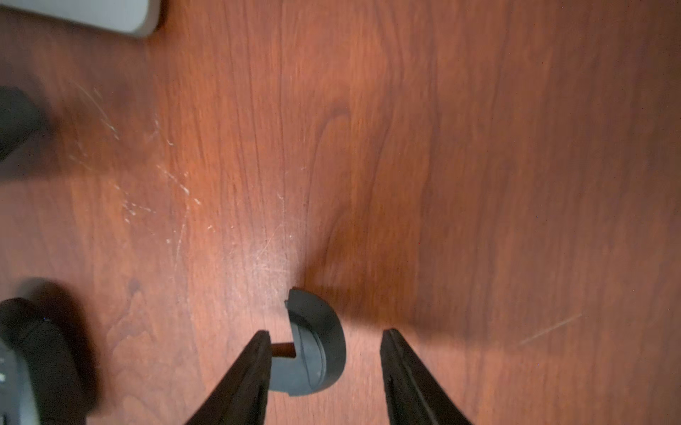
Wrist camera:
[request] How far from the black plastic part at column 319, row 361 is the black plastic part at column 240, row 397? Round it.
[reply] 5 centimeters.
